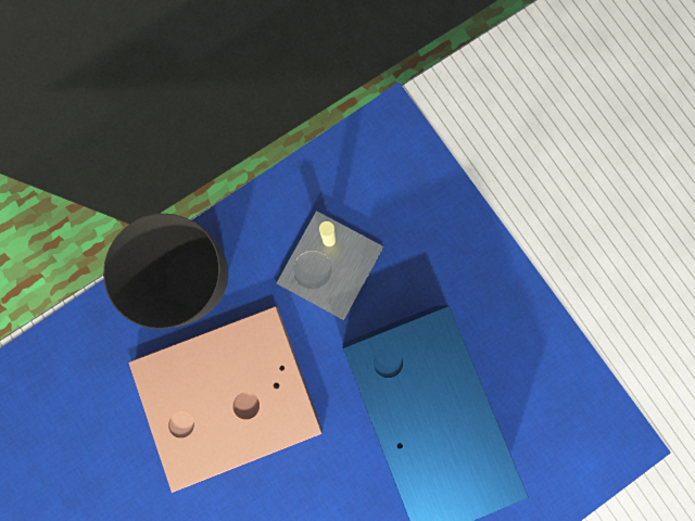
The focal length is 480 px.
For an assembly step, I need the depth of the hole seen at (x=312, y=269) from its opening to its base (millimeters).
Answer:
6
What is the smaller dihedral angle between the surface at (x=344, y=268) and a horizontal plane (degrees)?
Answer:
0
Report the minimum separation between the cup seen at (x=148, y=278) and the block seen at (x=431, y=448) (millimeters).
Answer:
111
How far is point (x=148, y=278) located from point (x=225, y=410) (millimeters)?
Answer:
141
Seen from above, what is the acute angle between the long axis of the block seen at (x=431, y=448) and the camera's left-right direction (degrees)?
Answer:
68
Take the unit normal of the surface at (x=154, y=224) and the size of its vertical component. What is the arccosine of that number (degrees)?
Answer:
86
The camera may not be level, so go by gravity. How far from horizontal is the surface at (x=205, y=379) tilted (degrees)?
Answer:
0
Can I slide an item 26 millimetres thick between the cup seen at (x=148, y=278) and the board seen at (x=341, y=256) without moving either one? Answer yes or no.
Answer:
yes
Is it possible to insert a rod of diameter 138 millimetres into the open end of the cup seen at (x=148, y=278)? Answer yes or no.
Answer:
no
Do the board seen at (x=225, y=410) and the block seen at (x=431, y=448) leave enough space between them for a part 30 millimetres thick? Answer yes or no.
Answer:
yes
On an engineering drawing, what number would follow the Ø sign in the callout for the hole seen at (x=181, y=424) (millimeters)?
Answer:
24
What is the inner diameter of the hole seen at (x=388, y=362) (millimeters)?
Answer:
25
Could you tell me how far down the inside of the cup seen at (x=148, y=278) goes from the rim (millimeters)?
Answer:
85
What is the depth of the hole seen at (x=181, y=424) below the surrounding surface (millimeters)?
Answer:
4
